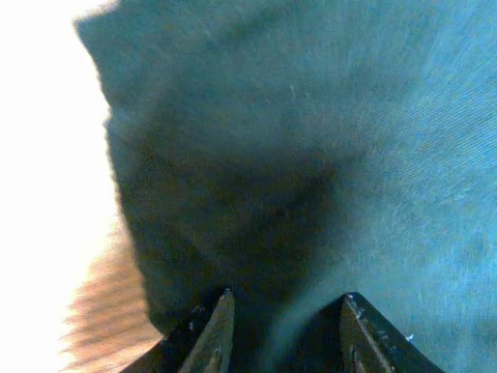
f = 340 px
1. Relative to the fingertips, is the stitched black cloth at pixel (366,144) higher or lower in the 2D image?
higher
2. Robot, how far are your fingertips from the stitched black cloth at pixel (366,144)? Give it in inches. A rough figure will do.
around 2 inches
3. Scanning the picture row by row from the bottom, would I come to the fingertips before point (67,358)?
no
